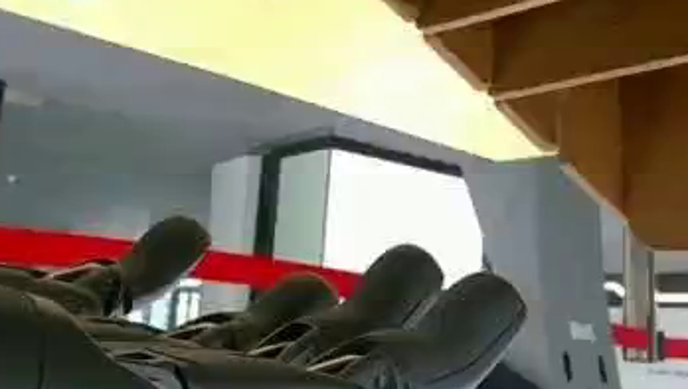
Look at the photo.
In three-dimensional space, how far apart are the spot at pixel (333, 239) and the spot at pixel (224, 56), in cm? 310.1 cm
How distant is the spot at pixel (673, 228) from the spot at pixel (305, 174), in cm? 353.8 cm
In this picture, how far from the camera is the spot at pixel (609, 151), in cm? 23.2 cm
